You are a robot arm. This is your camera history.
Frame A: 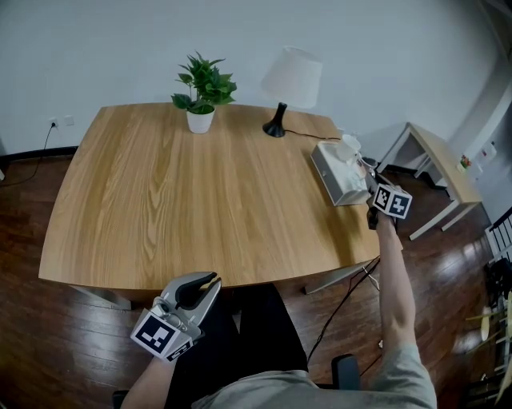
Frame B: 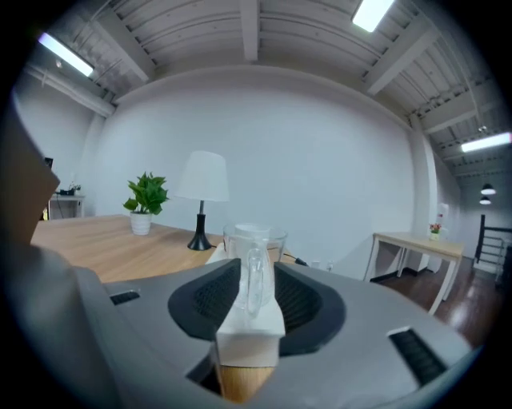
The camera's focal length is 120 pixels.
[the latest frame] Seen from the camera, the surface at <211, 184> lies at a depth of 0.379 m.
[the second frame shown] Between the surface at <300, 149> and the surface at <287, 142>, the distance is 0.142 m.
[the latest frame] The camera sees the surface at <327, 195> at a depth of 1.066 m.
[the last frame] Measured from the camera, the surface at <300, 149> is 1.081 m away.
